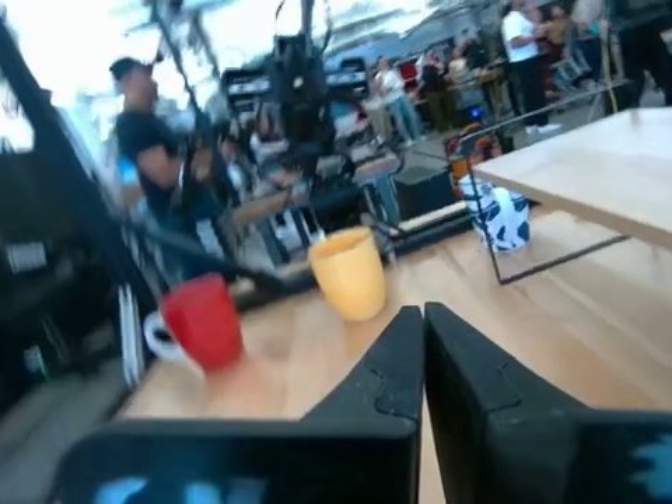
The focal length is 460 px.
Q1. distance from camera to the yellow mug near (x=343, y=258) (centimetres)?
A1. 55

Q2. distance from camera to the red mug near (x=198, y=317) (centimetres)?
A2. 57

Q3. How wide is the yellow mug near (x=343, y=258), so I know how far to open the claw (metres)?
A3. 0.08

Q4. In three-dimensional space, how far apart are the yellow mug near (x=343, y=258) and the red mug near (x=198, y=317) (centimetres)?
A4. 20

